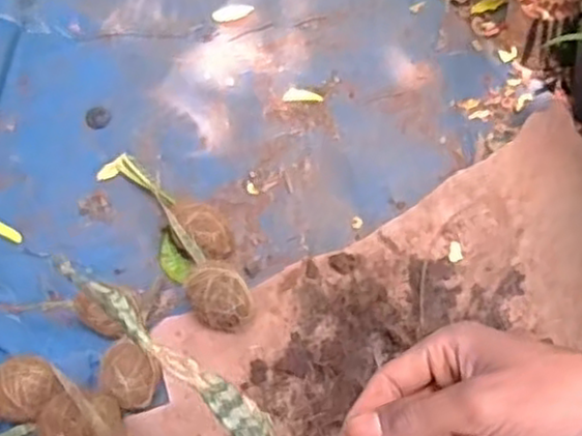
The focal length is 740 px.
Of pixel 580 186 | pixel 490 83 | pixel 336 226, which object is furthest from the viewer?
pixel 490 83

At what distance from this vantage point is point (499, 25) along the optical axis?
121.4 cm

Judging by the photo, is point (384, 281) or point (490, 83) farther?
point (490, 83)

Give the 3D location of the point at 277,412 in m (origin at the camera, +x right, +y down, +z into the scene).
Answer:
(-0.016, 0.233, 0.873)

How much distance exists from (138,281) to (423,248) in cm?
38.2

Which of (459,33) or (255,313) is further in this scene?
(459,33)

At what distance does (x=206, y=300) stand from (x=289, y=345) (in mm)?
115

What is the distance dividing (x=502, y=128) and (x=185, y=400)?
1.956ft

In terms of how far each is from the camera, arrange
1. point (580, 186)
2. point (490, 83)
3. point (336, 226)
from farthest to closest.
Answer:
point (490, 83)
point (336, 226)
point (580, 186)

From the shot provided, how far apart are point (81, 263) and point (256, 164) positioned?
28.5cm

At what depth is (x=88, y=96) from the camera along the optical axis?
117.8 centimetres

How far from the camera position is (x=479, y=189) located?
1.02 m

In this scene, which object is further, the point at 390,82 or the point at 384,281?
the point at 390,82

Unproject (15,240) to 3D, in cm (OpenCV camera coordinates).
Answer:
(-35.1, 3.4, 101.1)

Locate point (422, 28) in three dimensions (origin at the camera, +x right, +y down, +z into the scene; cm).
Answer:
(21.4, -29.9, 122.9)

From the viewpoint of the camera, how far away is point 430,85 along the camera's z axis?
117.4cm

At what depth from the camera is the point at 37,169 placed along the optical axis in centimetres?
110.2

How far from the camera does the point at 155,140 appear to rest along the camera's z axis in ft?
3.75

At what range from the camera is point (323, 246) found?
40.14 inches

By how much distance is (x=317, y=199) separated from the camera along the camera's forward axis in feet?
3.52

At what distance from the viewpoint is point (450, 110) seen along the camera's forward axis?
1138 mm

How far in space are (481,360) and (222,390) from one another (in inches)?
4.61

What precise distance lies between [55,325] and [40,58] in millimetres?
456
